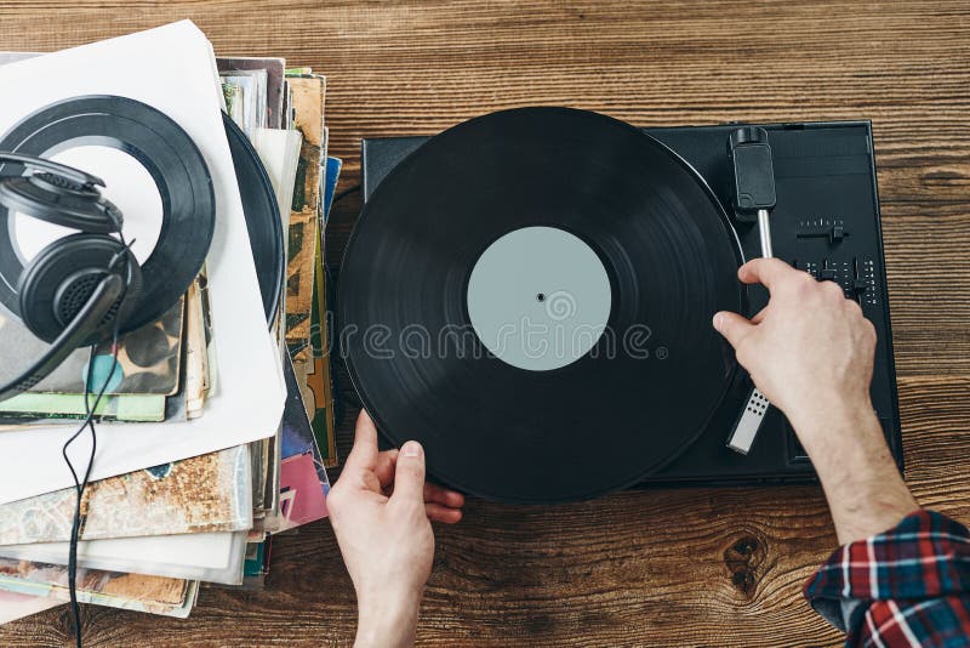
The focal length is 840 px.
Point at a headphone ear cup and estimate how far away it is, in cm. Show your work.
Location: (74, 285)
Edges: (21, 307), (136, 262)
Size in pixels = sqrt((136 - 21)^2 + (307 - 262)^2) = 123 px
True size: about 8.4 cm
Depth = focal length * true size / size in pixels = 840 * 8.4 / 123 = 57.4 cm
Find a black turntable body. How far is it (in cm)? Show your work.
Location: (802, 238)
Edges: (680, 131), (899, 461)
Size in pixels = sqrt((899 - 680)^2 + (461 - 131)^2) = 396 px
True size: about 30.8 cm
Depth = focal length * true size / size in pixels = 840 * 30.8 / 396 = 65.3 cm
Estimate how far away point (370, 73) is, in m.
0.767
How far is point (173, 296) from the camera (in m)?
0.619
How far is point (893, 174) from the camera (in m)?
0.757
